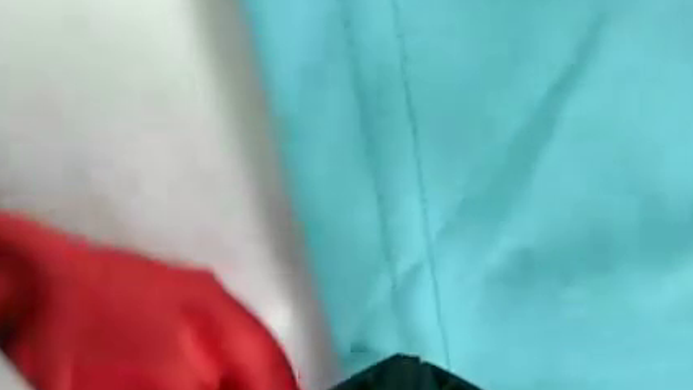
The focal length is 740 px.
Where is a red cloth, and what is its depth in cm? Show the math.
Pixel: (128, 356)
Edges: (29, 382), (161, 262)
Span in the image = √((161 - 29)² + (382 - 262)²) = 178 px
Actual span ≈ 3.1 cm
Depth = focal length × actual span / span in the image = 740 × 3.1 / 178 = 12.9 cm
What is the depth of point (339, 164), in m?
0.130
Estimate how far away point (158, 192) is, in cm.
12.8
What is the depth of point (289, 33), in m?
0.118
